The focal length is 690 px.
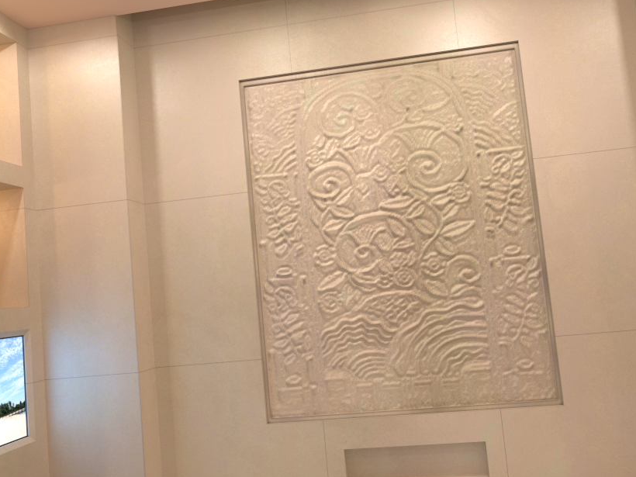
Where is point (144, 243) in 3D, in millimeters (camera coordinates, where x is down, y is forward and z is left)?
(21, 2686, 677)

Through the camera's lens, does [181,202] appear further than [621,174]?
Yes

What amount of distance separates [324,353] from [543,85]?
1274mm

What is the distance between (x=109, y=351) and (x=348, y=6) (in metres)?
1.59

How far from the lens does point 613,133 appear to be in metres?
2.45

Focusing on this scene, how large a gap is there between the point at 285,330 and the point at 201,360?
0.34 meters

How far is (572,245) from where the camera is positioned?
2453 mm

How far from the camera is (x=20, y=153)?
257cm

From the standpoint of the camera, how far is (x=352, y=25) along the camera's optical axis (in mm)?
2634

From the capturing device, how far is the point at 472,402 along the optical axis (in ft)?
8.19

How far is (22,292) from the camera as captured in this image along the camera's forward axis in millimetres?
2533

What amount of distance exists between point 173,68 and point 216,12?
0.28m

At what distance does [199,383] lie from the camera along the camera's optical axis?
2635 mm

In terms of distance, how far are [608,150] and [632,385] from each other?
32.6 inches

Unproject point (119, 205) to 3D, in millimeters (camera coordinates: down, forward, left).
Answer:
(-125, 2576, 743)

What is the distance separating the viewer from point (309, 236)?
2633 millimetres

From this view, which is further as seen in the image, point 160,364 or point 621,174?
point 160,364

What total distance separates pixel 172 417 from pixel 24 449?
0.52 meters

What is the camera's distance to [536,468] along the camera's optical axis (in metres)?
2.42

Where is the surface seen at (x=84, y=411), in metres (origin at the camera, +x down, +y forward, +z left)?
(0.64, 2.54, 0.86)

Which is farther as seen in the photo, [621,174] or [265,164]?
[265,164]
